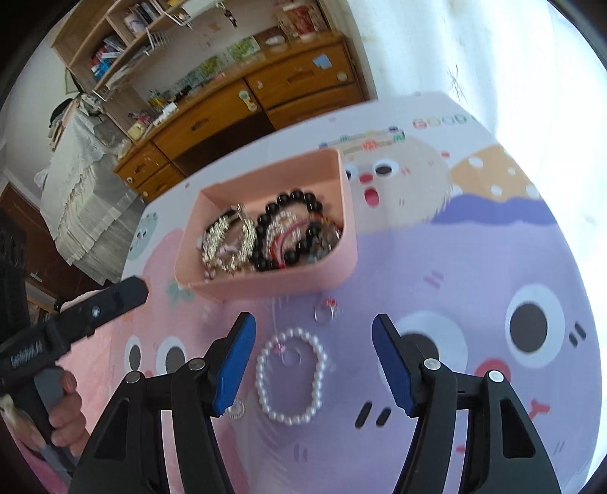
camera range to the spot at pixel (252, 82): 774 millimeters
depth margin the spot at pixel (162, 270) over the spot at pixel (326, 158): 104 millimeters
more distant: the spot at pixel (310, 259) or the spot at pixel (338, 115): the spot at pixel (338, 115)
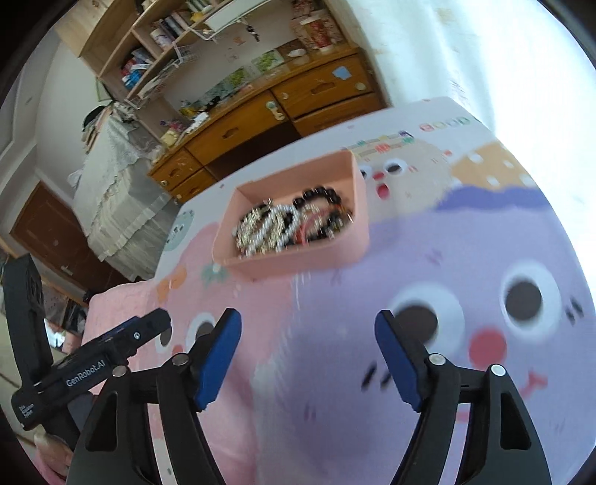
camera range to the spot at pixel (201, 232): 495 millimeters
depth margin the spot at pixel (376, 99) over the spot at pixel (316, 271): 567 millimeters
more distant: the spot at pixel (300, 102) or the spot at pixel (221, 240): the spot at pixel (300, 102)
